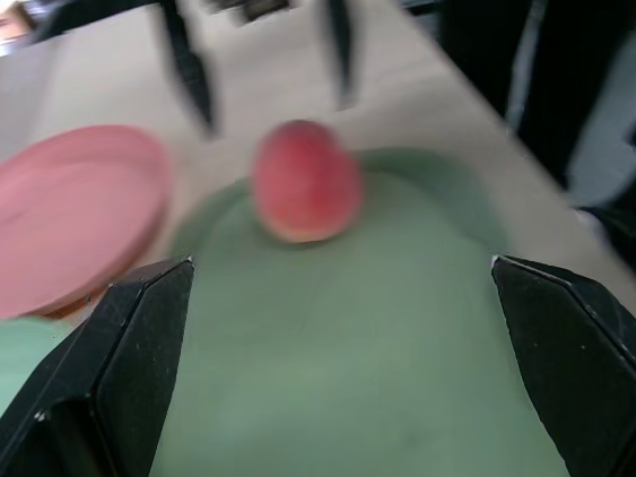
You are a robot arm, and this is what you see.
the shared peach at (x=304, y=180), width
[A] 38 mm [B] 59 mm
[B] 59 mm
